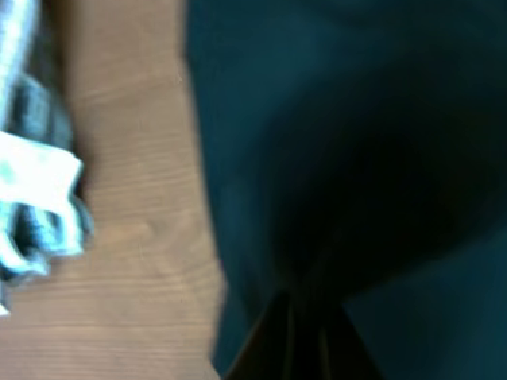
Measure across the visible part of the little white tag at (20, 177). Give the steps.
True span ≈ 3.7 cm
Edge pixels: (13, 201), (31, 142)
Span in the image = √((31 − 13)² + (201 − 142)²) = 62 px
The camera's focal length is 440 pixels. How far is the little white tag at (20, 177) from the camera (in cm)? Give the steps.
Distance = focal length × true span / span in the image = 440 × 3.7 / 62 = 26.3 cm
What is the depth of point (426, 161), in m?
0.223
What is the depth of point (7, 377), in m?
0.356
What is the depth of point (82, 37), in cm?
29.4
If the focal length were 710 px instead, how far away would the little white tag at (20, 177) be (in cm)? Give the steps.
Distance = focal length × true span / span in the image = 710 × 3.7 / 62 = 42.4 cm
